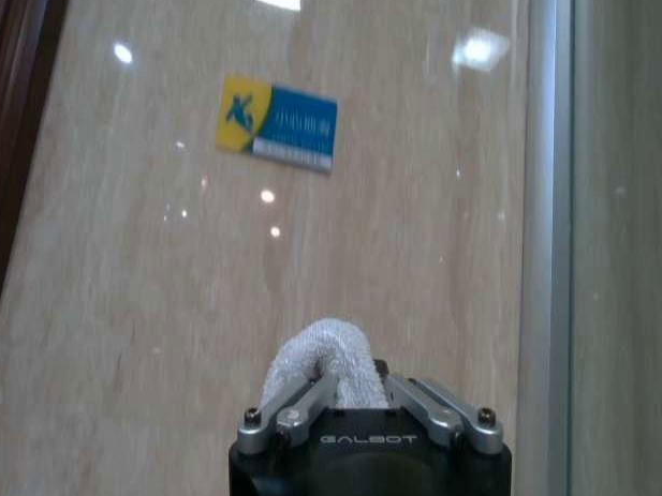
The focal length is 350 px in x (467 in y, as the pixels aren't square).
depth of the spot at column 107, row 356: Approx. 310 millimetres
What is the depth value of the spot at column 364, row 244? Approx. 353 millimetres
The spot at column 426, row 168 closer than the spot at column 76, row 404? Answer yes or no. No
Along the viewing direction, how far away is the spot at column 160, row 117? Approx. 349 millimetres
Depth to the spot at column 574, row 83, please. Approx. 382 millimetres
